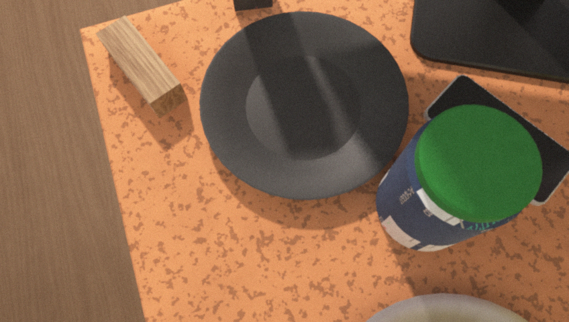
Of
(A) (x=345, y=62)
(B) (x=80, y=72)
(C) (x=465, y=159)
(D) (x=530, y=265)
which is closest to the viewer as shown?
(C) (x=465, y=159)

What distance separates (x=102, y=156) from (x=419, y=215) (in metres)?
0.990

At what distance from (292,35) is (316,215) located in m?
0.195

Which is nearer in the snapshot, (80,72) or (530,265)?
(530,265)

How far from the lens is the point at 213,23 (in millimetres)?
486

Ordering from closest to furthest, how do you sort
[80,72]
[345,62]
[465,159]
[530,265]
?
[465,159] < [530,265] < [345,62] < [80,72]

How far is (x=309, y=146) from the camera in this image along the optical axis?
0.433 m

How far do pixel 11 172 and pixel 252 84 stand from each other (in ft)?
3.079

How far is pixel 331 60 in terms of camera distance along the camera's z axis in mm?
464

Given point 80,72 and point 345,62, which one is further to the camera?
point 80,72

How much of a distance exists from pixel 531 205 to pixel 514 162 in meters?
0.162

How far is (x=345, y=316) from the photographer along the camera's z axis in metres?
0.385

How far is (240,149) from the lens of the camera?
423 millimetres

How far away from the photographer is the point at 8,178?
110.4cm

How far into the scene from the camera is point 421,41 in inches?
18.33

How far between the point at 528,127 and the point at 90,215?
979 mm

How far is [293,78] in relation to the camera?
458 mm

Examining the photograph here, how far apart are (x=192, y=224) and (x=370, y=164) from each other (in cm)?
17.7

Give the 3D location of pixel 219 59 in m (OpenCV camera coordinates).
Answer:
(-0.067, -0.105, 0.448)

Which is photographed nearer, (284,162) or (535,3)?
(284,162)

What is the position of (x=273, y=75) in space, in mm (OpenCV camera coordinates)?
(-12, -90, 460)

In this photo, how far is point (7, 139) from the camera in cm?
114.0

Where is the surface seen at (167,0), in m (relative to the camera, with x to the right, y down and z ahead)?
(-0.345, -0.474, 1.281)
